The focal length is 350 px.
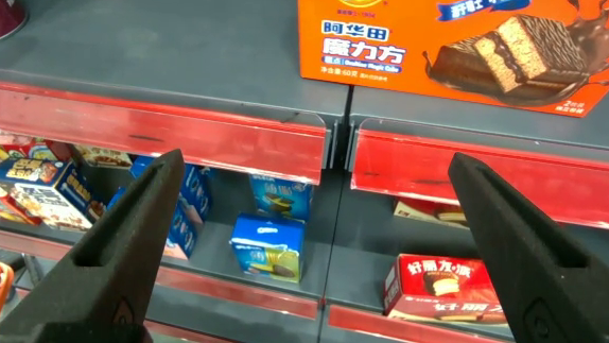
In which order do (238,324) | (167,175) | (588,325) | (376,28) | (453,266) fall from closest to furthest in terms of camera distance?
(588,325) → (167,175) → (376,28) → (453,266) → (238,324)

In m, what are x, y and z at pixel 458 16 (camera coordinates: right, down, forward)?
(0.081, -0.081, 0.184)

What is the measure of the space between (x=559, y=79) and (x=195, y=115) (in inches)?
8.63

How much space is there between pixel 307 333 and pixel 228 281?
18.9 centimetres

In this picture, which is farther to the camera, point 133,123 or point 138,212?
point 133,123

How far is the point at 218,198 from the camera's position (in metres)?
0.636

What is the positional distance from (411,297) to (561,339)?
41.5cm

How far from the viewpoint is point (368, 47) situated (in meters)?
0.212

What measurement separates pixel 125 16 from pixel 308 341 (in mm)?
577

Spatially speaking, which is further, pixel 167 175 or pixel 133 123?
pixel 133 123

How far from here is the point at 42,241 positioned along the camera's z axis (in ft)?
2.006

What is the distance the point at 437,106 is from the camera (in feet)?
0.739

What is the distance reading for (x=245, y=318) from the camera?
650mm

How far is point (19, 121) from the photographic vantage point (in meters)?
0.260

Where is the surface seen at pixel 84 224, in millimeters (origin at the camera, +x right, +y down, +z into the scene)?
(-381, 92, 586)

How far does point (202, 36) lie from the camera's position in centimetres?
27.5

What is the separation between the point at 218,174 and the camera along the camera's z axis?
25.92 inches
